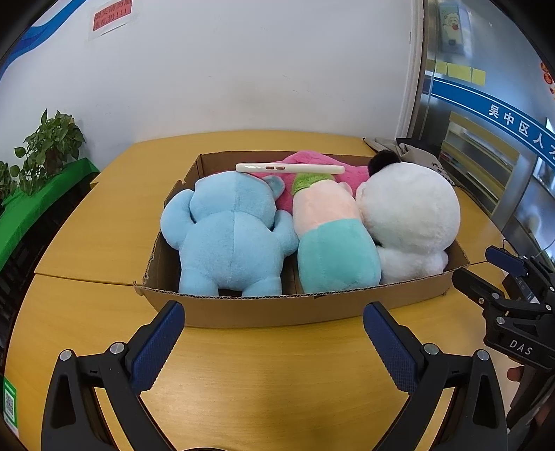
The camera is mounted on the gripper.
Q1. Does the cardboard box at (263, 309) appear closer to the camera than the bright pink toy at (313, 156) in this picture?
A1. Yes.

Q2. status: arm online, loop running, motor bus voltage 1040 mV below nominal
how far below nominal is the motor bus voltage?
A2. 1040 mV

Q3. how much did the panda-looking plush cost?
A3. can't tell from the photo

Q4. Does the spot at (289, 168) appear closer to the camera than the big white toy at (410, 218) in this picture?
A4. No.

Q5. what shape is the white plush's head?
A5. round

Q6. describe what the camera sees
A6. An open cardboard box of plush toys sits on a wooden table, with black gripper fingers in the foreground and another black gripper at the right.

